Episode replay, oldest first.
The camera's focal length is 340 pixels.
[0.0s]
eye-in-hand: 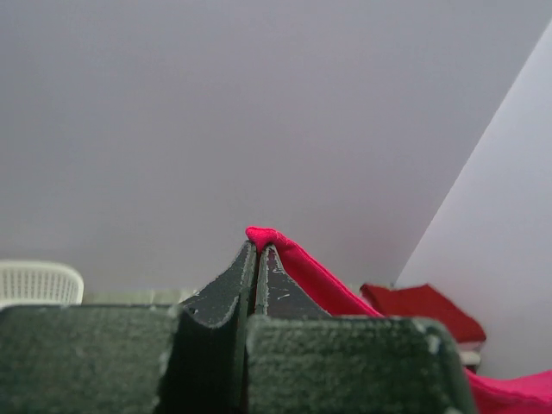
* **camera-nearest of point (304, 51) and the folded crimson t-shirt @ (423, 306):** Point (304, 51).
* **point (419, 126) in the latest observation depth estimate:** 83 cm.
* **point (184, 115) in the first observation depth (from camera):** 63 cm.
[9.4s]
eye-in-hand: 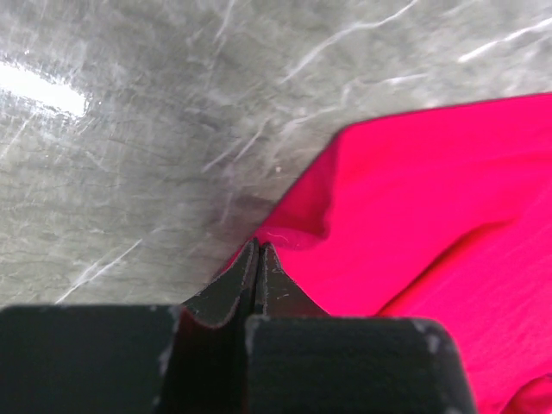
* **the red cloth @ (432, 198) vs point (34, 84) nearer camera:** Point (34, 84).
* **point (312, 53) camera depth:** 15 cm.
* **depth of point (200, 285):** 20 cm.
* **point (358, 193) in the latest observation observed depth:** 21 cm.
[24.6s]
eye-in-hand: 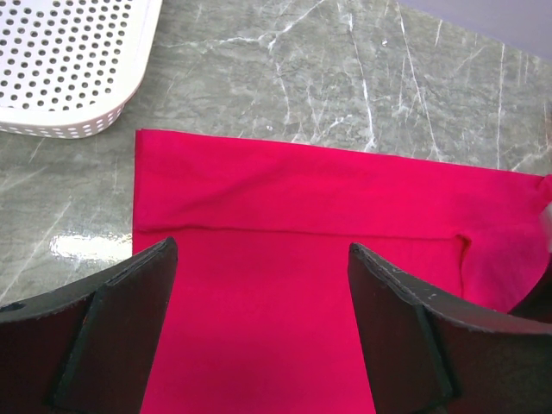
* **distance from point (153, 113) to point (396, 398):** 35 cm.
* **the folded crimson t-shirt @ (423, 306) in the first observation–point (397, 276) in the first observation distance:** 24 cm.
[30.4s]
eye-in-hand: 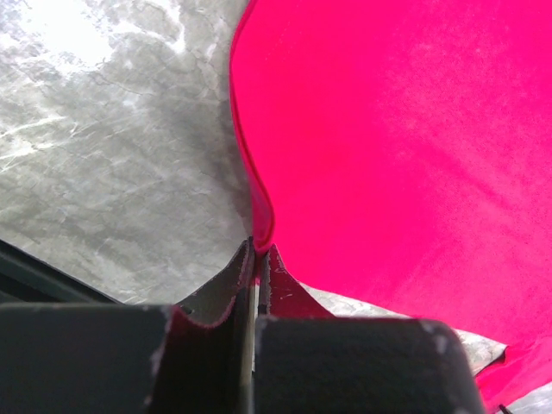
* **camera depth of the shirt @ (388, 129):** 17 cm.
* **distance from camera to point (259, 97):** 15 cm.
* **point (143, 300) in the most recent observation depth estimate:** 19 cm.
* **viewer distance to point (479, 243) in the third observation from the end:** 28 cm.
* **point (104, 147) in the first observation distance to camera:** 61 cm.
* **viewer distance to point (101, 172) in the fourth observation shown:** 15 cm.
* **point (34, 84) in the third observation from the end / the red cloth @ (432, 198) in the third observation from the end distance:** 23 cm.
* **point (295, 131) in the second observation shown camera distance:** 17 cm.
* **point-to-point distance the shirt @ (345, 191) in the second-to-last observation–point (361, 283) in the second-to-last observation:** 30 cm.
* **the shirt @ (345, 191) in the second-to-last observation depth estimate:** 41 cm.
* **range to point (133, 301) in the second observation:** 19 cm.
